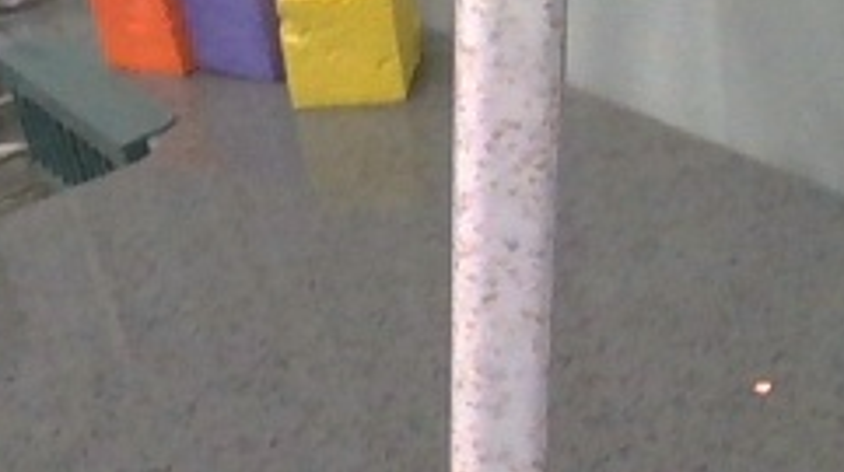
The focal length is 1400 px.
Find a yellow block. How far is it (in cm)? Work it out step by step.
Location: (351, 33)
Edges: (283, 32), (419, 21)
Apparent span = √((419 - 283)² + (32 - 21)²) = 136 px
Real span ≈ 7.0 cm
Distance = focal length × real span / apparent span = 1400 × 7.0 / 136 = 72.1 cm
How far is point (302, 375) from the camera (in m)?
0.534
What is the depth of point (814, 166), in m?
0.600
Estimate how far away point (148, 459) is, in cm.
50.9
